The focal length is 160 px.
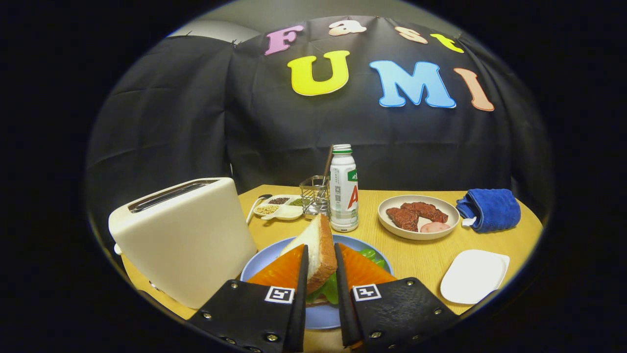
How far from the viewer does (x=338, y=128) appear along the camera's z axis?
61.4cm

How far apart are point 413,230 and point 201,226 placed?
0.357 meters

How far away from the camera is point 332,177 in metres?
0.316

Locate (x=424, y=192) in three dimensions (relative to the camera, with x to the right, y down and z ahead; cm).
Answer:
(38.5, 5.6, 47.5)

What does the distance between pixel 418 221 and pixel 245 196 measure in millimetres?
617

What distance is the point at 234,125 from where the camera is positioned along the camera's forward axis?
0.754 metres

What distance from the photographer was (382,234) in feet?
0.971

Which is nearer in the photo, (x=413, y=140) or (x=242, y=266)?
(x=242, y=266)

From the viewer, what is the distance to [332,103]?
23.47 inches

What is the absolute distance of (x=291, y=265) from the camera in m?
0.101

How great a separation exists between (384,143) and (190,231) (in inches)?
25.44

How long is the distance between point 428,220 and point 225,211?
41.1cm

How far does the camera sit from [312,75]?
586mm

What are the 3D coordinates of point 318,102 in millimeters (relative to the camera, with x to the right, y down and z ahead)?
(2, -383, 613)

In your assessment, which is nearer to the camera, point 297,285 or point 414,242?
point 297,285

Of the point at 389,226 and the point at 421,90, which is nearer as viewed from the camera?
the point at 389,226

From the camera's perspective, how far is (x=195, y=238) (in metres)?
0.127
